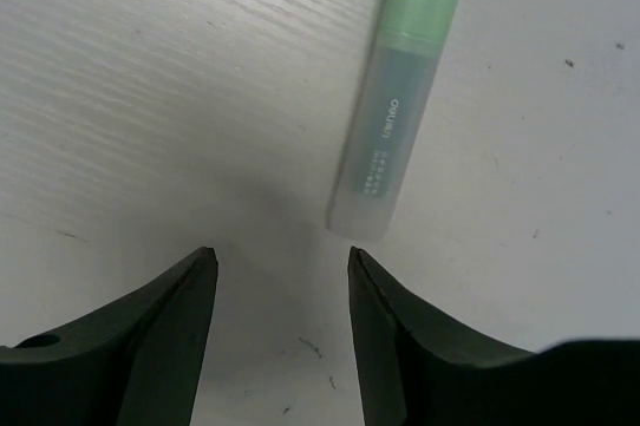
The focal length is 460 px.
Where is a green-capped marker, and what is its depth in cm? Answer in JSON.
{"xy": [402, 83], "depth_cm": 16.2}
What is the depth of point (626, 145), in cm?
19.9
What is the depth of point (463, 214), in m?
0.198
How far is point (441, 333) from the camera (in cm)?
8.2
